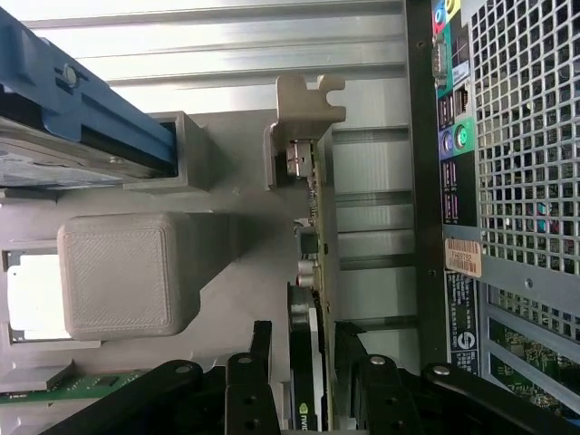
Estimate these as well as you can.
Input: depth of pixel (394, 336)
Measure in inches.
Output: roughly 8.9 in
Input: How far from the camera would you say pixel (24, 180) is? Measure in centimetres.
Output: roughly 16.7 cm
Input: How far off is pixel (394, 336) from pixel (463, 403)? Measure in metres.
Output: roughly 0.145 m
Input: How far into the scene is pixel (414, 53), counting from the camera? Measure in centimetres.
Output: roughly 20.4 cm
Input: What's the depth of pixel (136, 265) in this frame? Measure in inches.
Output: roughly 3.1 in
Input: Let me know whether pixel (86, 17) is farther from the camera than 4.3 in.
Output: yes
